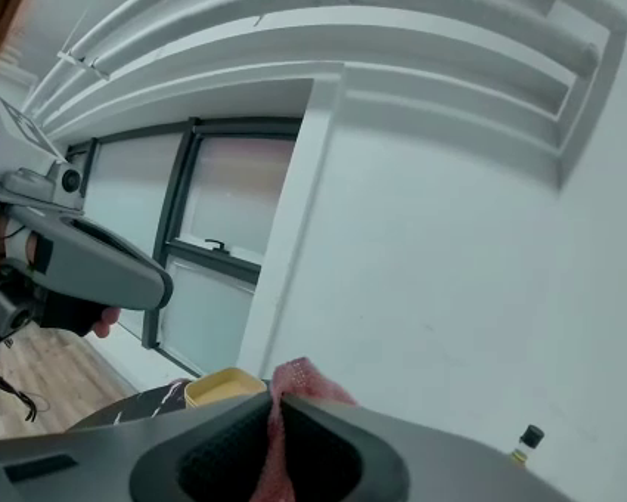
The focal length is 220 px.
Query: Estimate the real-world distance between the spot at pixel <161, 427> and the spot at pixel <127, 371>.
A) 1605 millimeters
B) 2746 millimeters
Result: A)
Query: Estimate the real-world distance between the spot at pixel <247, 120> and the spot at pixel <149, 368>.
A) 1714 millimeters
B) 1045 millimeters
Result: A)
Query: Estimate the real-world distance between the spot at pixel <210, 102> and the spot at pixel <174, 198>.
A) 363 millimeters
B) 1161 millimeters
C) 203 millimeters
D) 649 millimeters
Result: D)
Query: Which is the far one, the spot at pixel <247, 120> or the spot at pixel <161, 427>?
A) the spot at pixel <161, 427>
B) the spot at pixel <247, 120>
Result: B)
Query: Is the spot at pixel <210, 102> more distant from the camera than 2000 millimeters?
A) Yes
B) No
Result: B)
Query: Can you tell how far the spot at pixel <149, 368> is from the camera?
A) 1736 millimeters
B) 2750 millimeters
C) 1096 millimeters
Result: C)
